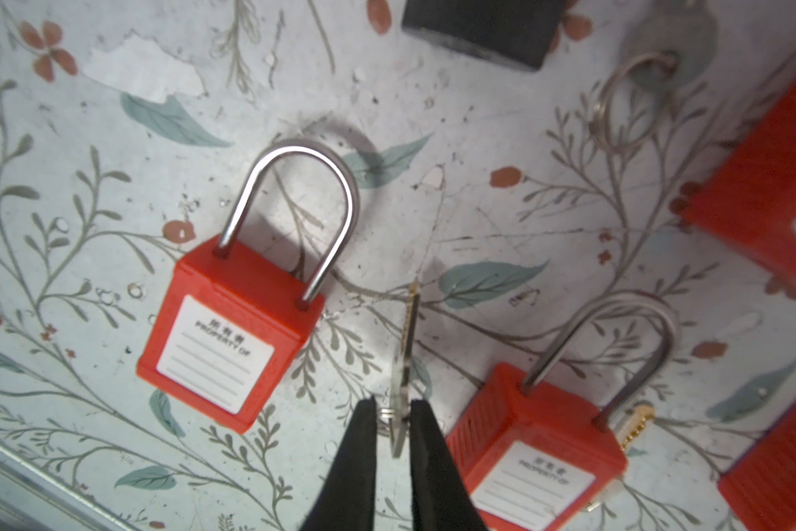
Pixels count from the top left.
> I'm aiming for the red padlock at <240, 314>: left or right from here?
left
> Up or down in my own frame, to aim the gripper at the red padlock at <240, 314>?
up
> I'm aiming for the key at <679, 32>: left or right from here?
right
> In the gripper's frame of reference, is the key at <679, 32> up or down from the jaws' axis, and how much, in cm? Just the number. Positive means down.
-9
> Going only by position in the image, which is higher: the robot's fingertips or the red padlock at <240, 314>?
the red padlock at <240, 314>
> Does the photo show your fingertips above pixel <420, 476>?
yes
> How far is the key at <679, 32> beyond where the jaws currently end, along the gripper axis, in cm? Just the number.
2
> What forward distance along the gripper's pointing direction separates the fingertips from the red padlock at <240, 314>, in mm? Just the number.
7
